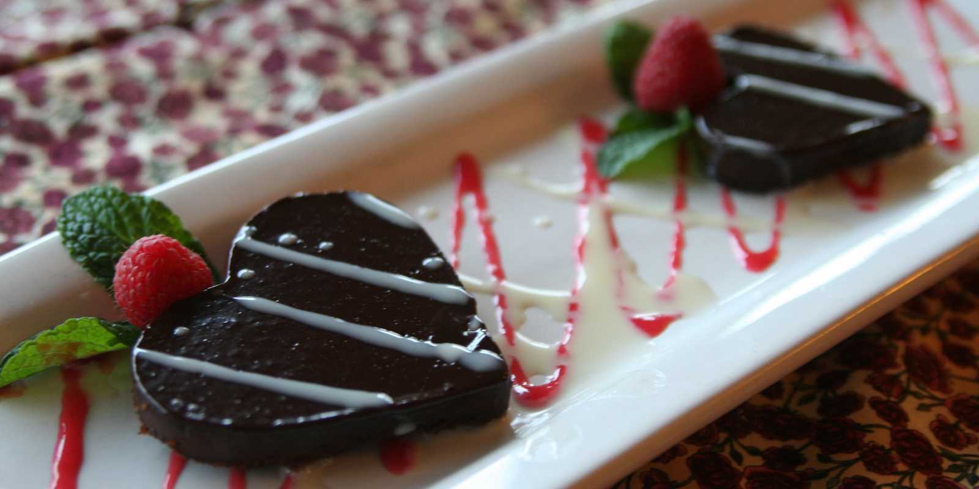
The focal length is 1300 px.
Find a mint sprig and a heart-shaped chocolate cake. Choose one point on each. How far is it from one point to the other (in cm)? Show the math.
Mint sprig: pixel (117, 229), depth ≈ 25.4 cm
Heart-shaped chocolate cake: pixel (317, 341), depth ≈ 23.5 cm
Difference in the image plane ≈ 4.6 cm
Depth difference = 25.4 - 23.5 = 1.9 cm
Distance = sqrt(difference in the image plane^2 + depth difference^2) = sqrt(4.6^2 + 1.9^2) = 5.0 cm
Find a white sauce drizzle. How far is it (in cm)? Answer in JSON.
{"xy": [379, 335], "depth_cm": 23.7}
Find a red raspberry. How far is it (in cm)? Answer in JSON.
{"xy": [156, 277], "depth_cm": 23.7}
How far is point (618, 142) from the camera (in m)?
0.31
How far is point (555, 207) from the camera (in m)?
0.30
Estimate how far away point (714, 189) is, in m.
0.30
